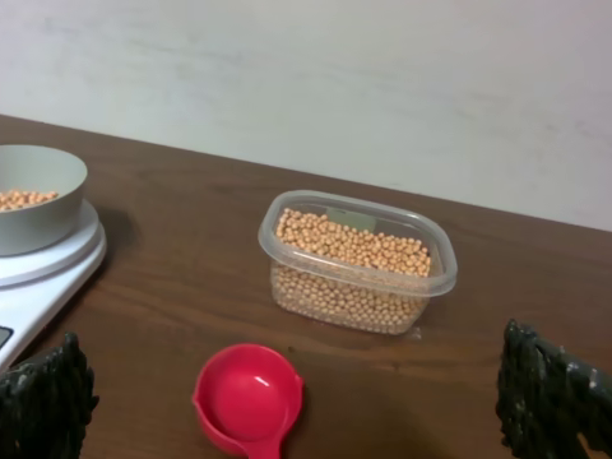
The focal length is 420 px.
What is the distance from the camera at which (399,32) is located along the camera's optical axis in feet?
1.721

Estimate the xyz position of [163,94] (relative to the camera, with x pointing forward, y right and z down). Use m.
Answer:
(0.578, -0.203, -0.192)

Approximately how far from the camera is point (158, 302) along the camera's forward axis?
0.339m

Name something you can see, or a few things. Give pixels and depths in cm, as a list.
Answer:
- pale wall (393,88): 55.8 cm

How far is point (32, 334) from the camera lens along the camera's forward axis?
27.0 cm

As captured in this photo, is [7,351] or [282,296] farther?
[282,296]

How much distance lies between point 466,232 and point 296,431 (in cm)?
37.7

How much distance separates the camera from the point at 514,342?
8.8cm

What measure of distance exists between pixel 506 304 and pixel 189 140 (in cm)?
46.7

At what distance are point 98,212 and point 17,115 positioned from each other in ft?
1.039

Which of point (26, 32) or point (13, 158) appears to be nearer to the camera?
point (13, 158)

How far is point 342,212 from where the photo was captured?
1.296ft

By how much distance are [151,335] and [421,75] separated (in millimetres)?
458

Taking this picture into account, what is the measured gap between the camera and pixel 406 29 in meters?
0.523

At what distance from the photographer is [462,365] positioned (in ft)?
1.111

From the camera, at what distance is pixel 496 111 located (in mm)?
567

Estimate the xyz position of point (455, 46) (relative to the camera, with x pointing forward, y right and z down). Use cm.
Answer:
(53.1, 18.9, -23.2)
